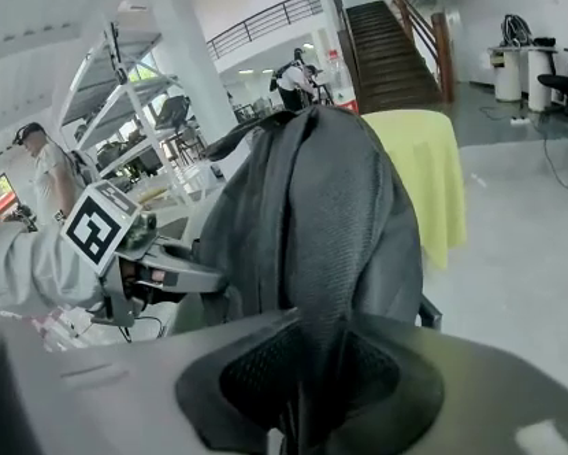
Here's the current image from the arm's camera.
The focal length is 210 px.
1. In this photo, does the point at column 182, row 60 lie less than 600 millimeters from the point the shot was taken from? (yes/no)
No
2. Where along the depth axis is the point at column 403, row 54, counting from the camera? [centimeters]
The point at column 403, row 54 sits about 272.0 centimeters away.
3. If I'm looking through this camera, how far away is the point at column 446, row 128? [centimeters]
Looks like 50.3 centimeters.
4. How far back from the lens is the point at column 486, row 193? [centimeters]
It's roughly 97.0 centimeters from the lens.
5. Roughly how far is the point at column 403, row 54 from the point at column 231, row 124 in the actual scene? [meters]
That's roughly 3.730 meters.
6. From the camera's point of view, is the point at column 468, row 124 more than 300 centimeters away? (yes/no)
No
